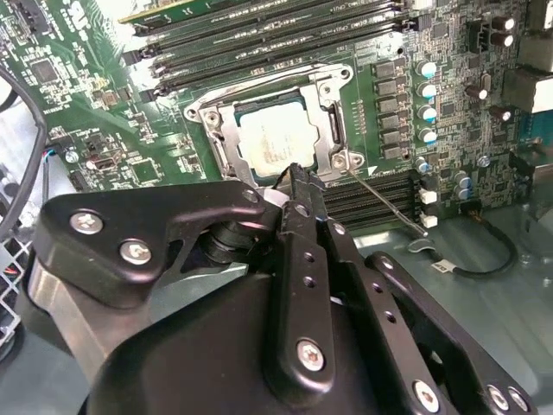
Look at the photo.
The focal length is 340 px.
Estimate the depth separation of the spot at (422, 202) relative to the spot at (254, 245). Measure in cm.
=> 11.4 cm
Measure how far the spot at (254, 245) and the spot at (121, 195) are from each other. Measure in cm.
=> 4.6 cm
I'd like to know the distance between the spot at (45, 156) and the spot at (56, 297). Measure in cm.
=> 16.6 cm
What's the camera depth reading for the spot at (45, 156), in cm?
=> 19.9 cm
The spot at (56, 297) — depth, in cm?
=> 6.8 cm
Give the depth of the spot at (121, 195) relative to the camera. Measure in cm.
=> 8.1 cm
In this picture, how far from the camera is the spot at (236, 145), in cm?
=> 21.3 cm
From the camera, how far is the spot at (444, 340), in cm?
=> 9.4 cm
